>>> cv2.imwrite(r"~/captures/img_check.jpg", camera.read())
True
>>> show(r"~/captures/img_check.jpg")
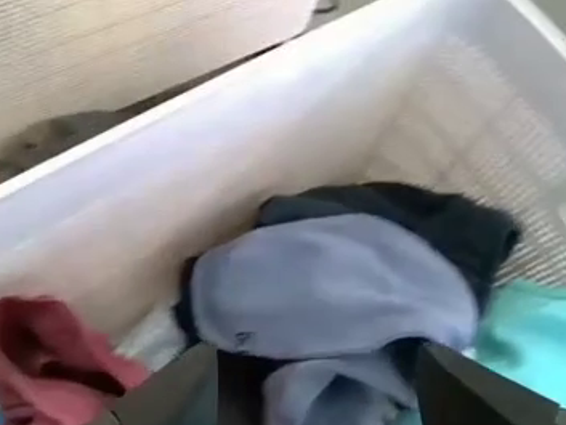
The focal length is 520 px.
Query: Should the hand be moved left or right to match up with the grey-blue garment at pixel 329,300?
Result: right
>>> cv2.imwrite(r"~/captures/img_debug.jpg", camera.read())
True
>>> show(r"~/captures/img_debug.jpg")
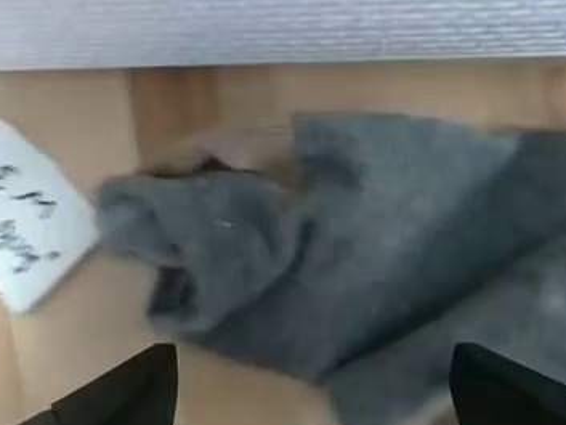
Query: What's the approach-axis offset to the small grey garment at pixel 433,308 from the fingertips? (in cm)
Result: 2.9
